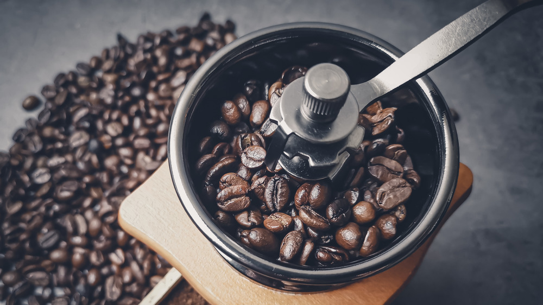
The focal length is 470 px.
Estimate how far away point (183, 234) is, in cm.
20.0
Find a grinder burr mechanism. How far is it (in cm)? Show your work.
Location: (315, 125)
Edge pixels: (301, 178), (333, 64)
Size in the image = sqrt((333 - 301)^2 + (178 - 64)^2) = 118 px
True size ≈ 3.8 cm
Depth = focal length * true size / size in the image = 470 * 3.8 / 118 = 15.1 cm
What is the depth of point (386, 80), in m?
0.151
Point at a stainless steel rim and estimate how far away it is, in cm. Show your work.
Location: (307, 272)
Edge pixels: (170, 133), (450, 200)
Size in the image = sqrt((450 - 170)^2 + (200 - 133)^2) = 288 px
True size ≈ 9.2 cm
Depth = focal length * true size / size in the image = 470 * 9.2 / 288 = 15.0 cm
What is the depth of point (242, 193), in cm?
16.8
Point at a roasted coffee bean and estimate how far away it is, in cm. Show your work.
Location: (277, 193)
Edge pixels: (275, 211), (279, 176)
Size in the image = sqrt((279 - 275)^2 + (211 - 176)^2) = 35 px
True size ≈ 1.3 cm
Depth = focal length * true size / size in the image = 470 * 1.3 / 35 = 17.5 cm
